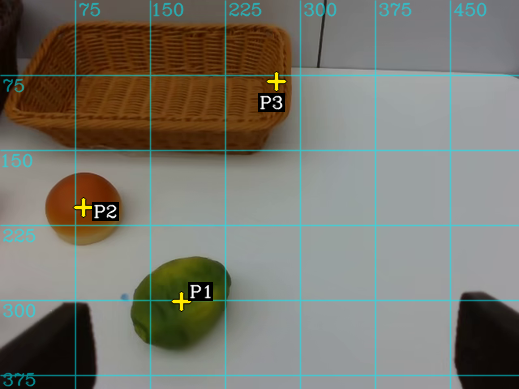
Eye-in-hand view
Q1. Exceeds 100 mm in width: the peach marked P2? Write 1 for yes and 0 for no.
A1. 0

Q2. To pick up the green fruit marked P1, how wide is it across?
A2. approx. 71 mm

